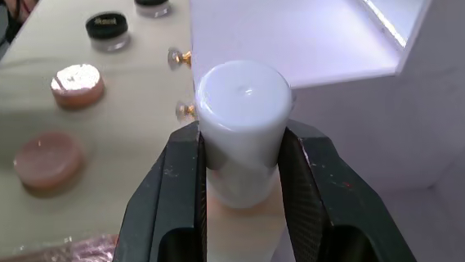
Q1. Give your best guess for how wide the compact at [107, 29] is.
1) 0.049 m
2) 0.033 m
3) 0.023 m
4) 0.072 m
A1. 1) 0.049 m

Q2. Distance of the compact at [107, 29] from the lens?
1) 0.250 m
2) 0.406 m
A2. 2) 0.406 m

